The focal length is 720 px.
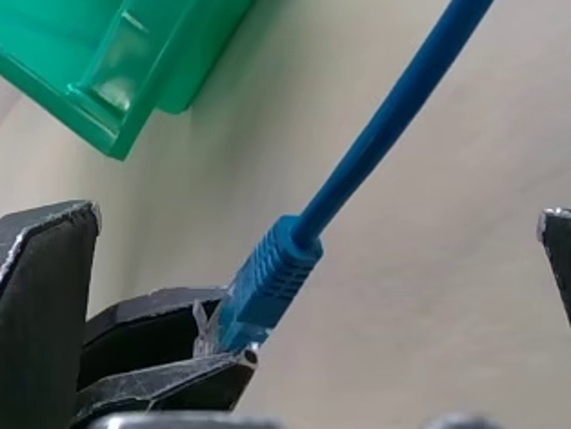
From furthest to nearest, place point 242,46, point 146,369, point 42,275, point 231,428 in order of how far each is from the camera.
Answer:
1. point 242,46
2. point 146,369
3. point 42,275
4. point 231,428

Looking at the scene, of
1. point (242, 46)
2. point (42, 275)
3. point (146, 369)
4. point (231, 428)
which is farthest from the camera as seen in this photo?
point (242, 46)

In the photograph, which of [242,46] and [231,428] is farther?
[242,46]

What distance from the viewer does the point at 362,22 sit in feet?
0.695

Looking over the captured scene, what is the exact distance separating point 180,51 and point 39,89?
2.09 inches

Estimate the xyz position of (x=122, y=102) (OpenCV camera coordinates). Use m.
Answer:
(-0.060, -0.041, 0.262)

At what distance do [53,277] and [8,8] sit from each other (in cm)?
23.3

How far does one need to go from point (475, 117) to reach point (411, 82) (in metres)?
0.088

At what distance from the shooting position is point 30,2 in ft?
0.955

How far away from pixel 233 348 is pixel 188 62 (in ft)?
0.564

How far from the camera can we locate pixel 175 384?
0.118 m

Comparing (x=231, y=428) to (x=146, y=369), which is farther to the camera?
(x=146, y=369)

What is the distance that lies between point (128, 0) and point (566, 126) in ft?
0.534

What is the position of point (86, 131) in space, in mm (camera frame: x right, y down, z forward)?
(-73, -30, 261)

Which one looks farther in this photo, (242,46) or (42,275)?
(242,46)

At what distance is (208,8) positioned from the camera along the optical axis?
0.252m

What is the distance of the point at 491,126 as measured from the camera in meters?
0.163

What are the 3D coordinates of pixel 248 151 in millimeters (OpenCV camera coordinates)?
(-13, -22, 248)

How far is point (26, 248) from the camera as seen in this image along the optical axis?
0.076 m

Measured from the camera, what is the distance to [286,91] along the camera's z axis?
9.38 inches

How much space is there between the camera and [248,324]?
0.397ft

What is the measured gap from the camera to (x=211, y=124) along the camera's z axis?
275 mm

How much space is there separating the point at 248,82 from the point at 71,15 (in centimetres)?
9.5
